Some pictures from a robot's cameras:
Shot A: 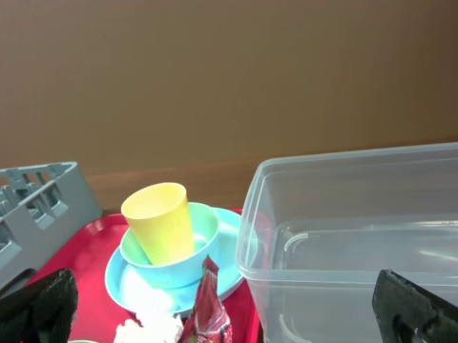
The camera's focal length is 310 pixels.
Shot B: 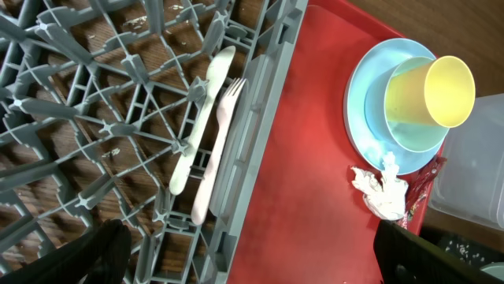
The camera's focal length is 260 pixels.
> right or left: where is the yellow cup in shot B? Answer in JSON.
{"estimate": "right"}
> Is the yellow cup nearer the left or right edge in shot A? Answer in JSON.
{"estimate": "left"}
